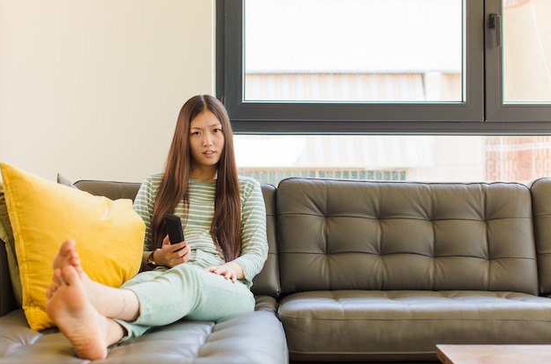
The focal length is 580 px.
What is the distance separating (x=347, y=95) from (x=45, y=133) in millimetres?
1451

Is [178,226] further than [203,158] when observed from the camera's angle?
No

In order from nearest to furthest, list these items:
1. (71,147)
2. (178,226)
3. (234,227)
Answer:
(178,226) < (234,227) < (71,147)

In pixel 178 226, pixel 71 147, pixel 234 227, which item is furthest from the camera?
pixel 71 147

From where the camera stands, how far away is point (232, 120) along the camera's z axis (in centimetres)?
284

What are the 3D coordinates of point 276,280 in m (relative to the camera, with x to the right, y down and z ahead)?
(0.00, 0.38, 2.25)

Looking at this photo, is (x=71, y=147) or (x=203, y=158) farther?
(x=71, y=147)

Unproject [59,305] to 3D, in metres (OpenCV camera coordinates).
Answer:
(-0.46, 0.26, 1.23)

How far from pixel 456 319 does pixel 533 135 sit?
1441mm

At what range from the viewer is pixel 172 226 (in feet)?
5.68

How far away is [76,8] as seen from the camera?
2700 mm

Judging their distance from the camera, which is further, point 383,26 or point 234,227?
point 383,26

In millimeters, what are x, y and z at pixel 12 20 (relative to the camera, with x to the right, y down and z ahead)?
(-1212, -743, 2680)

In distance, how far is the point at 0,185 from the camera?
5.72 feet

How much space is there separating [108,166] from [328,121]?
107 cm

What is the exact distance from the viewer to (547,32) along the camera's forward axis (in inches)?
115

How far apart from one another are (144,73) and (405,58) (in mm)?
1291

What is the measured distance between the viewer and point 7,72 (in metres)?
2.67

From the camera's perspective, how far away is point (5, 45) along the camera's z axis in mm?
2672

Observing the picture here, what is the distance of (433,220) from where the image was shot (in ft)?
7.88

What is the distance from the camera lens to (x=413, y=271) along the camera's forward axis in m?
2.28

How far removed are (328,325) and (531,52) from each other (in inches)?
75.2

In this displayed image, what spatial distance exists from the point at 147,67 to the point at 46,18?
52 centimetres
